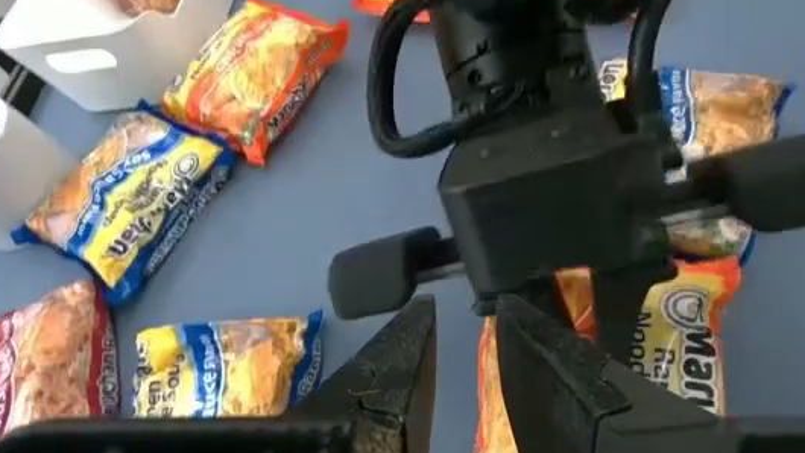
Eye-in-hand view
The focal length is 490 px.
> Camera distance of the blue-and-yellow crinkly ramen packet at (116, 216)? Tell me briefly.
Looking through the camera, the blue-and-yellow crinkly ramen packet at (116, 216) is about 335 mm away.
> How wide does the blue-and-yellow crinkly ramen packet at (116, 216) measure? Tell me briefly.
The blue-and-yellow crinkly ramen packet at (116, 216) measures 115 mm across.
